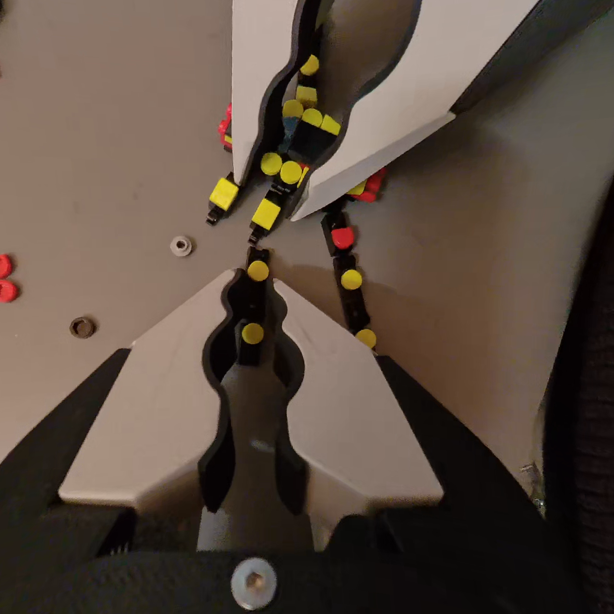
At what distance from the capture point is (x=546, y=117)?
0.210m

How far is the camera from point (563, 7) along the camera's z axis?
9.2 centimetres

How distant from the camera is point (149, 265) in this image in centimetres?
14.4

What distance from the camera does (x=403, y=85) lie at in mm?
107

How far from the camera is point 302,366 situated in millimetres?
94

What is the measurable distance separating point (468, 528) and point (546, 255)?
0.543 feet

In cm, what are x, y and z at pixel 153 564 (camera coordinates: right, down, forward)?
(-2.1, 3.4, 4.8)

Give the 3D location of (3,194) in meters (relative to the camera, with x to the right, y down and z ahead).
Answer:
(-0.115, -0.041, 0.133)

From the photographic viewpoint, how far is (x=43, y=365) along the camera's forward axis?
0.127m

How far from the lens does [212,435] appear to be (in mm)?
72

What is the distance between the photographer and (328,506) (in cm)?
6.9

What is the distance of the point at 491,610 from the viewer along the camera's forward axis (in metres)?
0.050

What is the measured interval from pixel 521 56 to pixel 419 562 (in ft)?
0.352

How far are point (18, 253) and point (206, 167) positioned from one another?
7.9cm

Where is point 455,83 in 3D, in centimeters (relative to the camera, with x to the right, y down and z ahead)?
(3.5, -5.5, 10.4)
